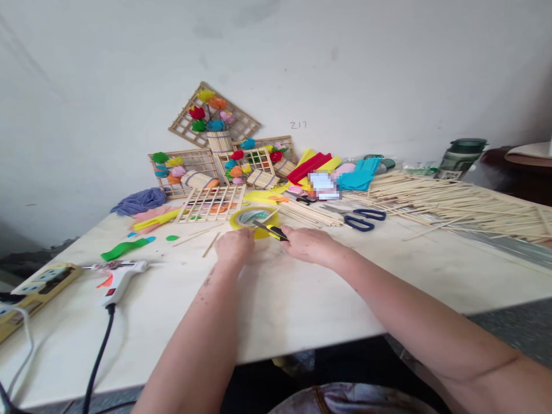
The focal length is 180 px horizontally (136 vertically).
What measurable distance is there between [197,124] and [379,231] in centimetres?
66.3

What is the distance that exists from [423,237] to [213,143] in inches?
27.73

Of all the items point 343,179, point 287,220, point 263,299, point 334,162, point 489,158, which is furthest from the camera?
point 489,158

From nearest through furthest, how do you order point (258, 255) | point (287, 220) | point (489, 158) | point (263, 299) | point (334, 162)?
point (263, 299) < point (258, 255) < point (287, 220) < point (334, 162) < point (489, 158)

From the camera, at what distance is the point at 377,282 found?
0.730 ft

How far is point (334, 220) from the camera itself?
45.8 centimetres

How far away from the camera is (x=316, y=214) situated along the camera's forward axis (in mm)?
497

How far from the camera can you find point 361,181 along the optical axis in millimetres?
604

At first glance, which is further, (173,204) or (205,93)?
(173,204)

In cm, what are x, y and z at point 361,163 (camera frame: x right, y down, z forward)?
(34.5, -23.1, 72.0)

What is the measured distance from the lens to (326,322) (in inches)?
9.74

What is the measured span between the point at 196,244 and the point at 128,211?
1.170 feet

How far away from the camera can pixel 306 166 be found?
0.661m

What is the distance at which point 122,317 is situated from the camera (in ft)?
0.953

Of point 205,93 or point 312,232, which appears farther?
point 205,93

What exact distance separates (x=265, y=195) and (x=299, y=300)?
42.4 centimetres

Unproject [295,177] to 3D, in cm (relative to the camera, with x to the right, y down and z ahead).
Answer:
(6.7, -13.4, 61.0)

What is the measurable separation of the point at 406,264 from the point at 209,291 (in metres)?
0.337

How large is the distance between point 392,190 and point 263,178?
410 mm

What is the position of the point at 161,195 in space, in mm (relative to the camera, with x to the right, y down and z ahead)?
(-422, -57, 671)

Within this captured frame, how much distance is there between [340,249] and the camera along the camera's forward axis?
0.811ft

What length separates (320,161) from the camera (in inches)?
27.40

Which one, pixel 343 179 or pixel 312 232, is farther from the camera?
pixel 343 179
